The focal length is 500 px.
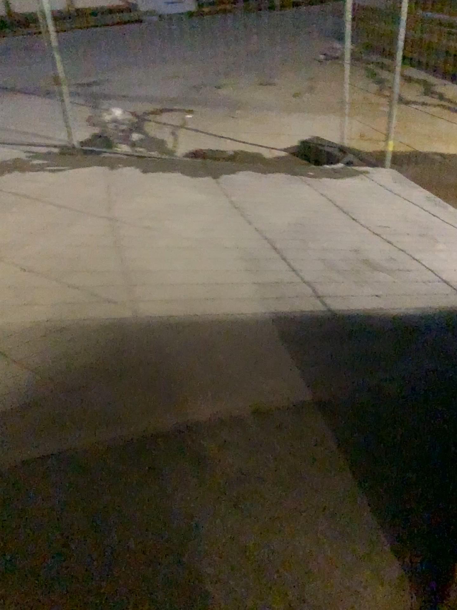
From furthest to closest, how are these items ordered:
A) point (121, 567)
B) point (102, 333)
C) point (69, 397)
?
point (102, 333) → point (69, 397) → point (121, 567)

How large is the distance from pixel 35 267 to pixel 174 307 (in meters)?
1.18

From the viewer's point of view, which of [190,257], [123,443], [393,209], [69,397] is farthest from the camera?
[393,209]

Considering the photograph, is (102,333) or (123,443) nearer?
(123,443)

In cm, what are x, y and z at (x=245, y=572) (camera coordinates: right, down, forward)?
(5, 74, 137)

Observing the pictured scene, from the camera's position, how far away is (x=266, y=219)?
355 cm

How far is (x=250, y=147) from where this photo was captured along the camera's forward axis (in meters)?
4.71

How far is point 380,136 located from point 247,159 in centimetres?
125

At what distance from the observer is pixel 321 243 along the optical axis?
312 centimetres

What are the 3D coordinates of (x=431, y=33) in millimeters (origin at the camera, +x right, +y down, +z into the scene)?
(1367, -1780, 3393)

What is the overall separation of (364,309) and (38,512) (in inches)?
63.7

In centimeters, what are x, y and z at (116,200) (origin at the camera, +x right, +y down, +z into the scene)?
(-94, -83, 427)

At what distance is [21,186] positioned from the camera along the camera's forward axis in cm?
491

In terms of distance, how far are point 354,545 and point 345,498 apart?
156mm

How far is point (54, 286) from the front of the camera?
2998mm

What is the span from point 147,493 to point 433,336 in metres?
1.35

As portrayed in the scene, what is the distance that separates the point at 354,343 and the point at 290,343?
0.91 ft

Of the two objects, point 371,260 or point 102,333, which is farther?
point 371,260

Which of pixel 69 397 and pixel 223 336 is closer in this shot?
pixel 69 397

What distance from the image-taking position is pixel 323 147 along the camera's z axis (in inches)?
171

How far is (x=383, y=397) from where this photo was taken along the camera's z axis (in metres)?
1.89

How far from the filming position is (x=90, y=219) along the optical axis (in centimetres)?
394

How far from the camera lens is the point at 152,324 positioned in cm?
251
